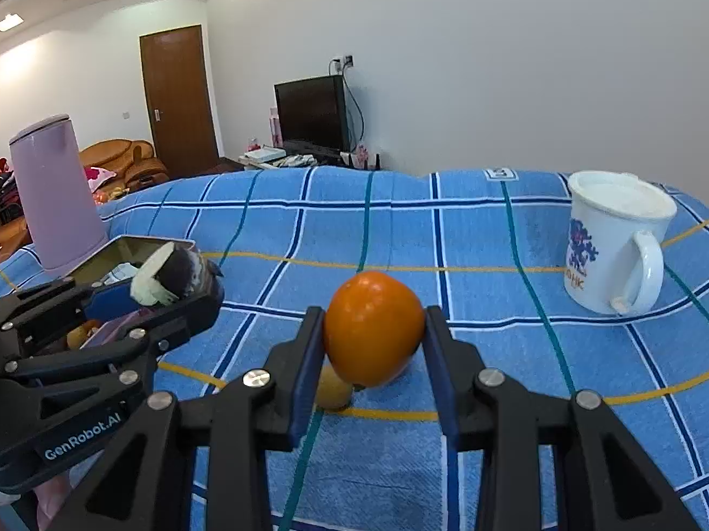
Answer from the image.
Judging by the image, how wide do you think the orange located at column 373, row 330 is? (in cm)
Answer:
about 3 centimeters
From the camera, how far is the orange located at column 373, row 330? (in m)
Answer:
about 0.10 meters
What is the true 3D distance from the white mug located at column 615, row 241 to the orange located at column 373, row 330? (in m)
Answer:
about 0.20 meters
